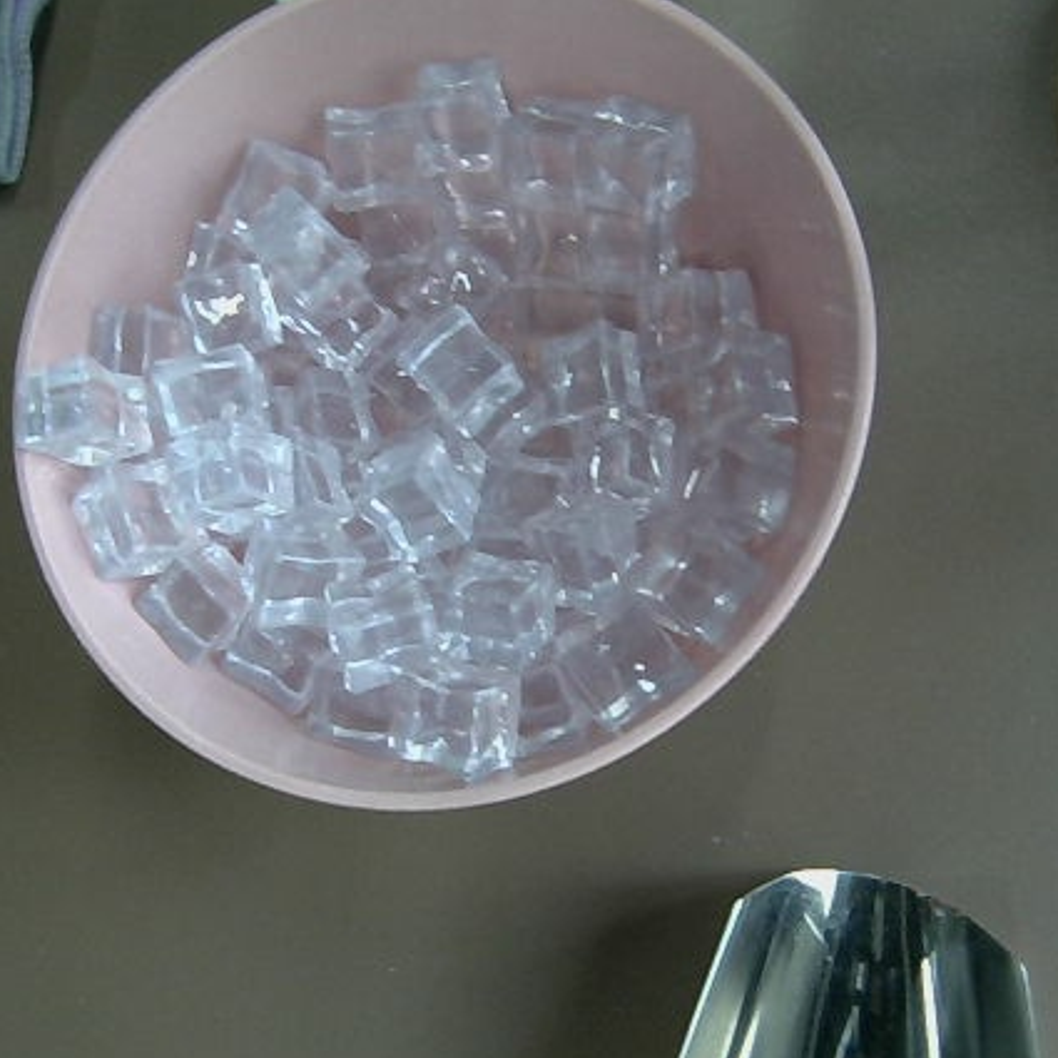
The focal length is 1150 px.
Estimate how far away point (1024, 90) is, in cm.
34.3
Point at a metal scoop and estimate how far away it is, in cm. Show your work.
Location: (857, 1054)
Edge pixels: (690, 1029), (1031, 1029)
Apparent size = 1031 - 690 = 341 px
True size ≈ 8.2 cm
Distance from the camera = focal length * true size / apparent size = 1150 * 8.2 / 341 = 27.7 cm
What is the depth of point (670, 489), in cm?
29.1
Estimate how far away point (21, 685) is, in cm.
38.0
